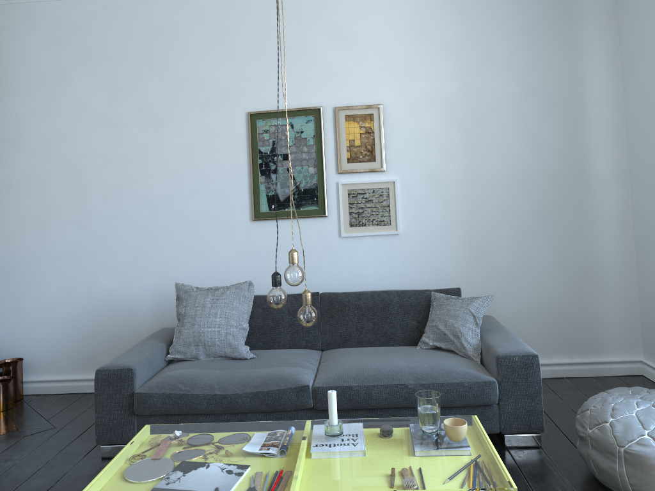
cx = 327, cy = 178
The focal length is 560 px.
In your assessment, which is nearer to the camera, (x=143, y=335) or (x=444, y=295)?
(x=444, y=295)

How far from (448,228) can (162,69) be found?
8.05 feet

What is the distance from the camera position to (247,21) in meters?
4.26

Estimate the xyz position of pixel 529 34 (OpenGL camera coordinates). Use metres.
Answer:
(1.49, 1.06, -4.14)

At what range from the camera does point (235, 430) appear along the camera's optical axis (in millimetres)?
11650

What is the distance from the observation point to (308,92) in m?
4.21

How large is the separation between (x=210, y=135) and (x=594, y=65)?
9.43 ft

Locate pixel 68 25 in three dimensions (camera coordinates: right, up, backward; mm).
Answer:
(-1998, 1175, -4338)

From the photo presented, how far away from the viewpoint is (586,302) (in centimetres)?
403

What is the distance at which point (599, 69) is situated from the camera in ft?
13.5

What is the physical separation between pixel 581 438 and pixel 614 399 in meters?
0.23

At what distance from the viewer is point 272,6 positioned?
4258 mm

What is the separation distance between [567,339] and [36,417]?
3667 mm

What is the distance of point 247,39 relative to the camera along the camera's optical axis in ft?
14.0

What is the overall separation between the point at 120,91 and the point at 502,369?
328 cm

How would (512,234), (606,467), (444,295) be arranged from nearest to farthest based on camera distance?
1. (606,467)
2. (444,295)
3. (512,234)

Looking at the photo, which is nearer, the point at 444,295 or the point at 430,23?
the point at 444,295

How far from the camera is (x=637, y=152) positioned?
3.92 metres

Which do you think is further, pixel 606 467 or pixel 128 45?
pixel 128 45

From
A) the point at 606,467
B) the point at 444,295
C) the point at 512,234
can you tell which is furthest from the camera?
the point at 512,234

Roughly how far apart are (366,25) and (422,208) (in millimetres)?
1424

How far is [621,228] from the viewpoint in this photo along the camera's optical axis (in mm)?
4043

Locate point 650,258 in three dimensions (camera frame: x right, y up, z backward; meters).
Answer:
(2.19, -0.54, -3.82)
